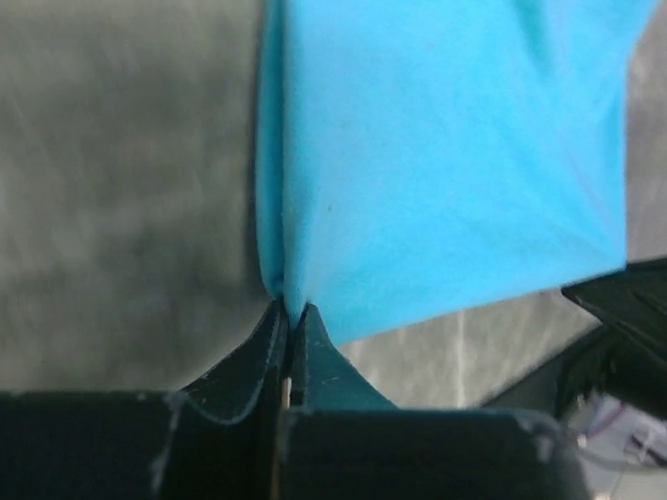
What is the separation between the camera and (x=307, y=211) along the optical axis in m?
0.137

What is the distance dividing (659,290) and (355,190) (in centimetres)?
19.9

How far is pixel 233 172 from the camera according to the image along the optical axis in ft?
0.478

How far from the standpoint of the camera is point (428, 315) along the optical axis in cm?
17.6

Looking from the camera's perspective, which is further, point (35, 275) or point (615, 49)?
point (615, 49)

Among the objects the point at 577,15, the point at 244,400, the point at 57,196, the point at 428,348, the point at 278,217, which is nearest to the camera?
the point at 244,400

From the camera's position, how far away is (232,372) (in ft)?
0.292

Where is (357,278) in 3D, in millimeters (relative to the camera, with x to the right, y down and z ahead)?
(8, 9, 155)

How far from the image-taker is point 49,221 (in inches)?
4.55

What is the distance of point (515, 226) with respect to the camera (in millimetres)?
199

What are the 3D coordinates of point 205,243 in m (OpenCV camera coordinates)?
(-0.040, -0.002, 0.147)

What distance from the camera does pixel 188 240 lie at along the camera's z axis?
0.469 ft

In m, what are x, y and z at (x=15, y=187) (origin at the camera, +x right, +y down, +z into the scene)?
(-0.075, -0.015, 0.108)

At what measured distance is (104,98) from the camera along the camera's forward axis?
11.5 centimetres

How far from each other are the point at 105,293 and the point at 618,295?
25.6 cm

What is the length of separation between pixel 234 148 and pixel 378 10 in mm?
57

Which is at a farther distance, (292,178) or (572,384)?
(572,384)

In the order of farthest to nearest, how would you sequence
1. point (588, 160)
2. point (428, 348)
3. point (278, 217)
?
point (428, 348)
point (588, 160)
point (278, 217)

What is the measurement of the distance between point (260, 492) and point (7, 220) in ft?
0.302

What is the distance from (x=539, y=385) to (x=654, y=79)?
0.787 ft

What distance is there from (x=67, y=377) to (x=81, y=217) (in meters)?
0.047

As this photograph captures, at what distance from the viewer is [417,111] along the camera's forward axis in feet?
0.509

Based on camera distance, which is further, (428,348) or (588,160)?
(428,348)
